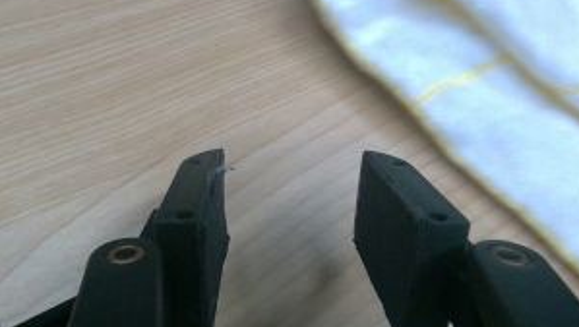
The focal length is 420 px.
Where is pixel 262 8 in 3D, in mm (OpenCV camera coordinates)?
(-11, -63, 171)

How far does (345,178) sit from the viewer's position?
0.133m

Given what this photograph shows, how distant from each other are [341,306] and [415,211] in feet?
0.154

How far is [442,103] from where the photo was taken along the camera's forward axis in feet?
0.458

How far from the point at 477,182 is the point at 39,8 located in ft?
0.568

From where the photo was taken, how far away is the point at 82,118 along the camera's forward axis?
0.134 m

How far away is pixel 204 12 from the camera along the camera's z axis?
0.167 meters

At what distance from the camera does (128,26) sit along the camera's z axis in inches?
6.23

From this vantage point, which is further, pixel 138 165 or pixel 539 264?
pixel 138 165

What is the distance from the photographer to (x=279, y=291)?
0.369 ft

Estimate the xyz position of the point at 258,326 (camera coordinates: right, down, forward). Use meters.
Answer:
(-0.008, 0.042, 0.107)

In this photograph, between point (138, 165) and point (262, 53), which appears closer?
point (138, 165)

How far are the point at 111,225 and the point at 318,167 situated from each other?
2.55 inches

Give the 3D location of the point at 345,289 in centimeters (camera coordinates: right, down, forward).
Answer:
(1.5, 3.4, 11.5)

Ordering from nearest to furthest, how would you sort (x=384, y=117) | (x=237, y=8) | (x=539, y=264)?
1. (x=539, y=264)
2. (x=384, y=117)
3. (x=237, y=8)

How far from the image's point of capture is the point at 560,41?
138 millimetres

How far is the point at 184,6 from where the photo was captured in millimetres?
167

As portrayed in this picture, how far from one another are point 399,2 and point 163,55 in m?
0.086

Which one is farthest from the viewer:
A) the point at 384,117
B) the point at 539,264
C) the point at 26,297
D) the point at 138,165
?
the point at 384,117

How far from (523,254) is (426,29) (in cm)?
9.7

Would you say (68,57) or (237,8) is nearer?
(68,57)

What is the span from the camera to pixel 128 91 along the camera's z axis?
0.466 ft
